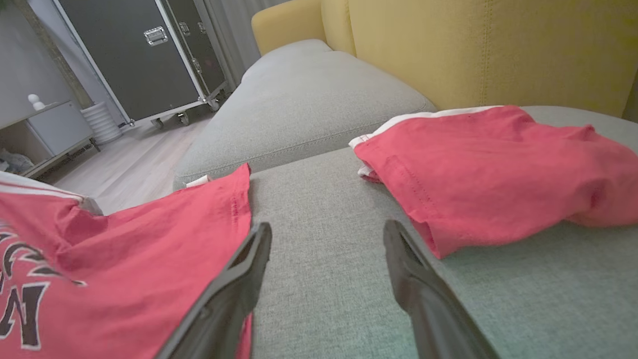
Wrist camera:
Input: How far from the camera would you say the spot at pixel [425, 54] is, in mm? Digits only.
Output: 597
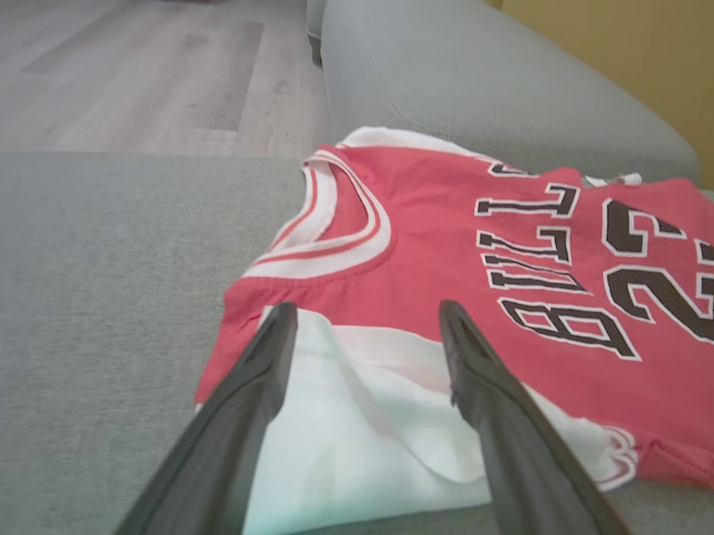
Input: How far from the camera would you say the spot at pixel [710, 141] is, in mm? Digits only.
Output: 603
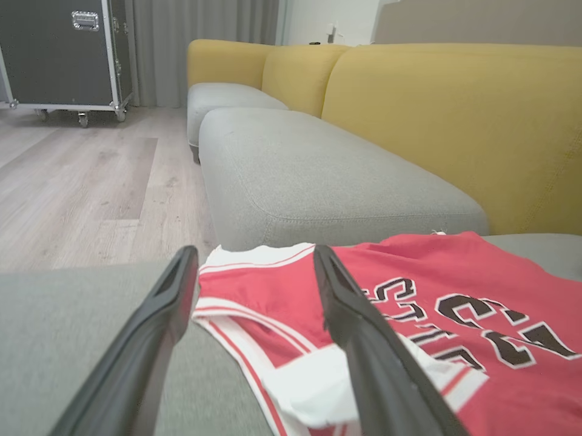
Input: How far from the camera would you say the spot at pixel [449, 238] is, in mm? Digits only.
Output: 391
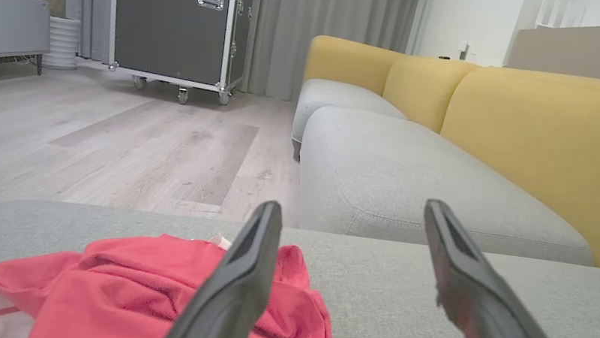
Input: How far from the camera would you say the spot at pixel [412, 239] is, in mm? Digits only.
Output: 615
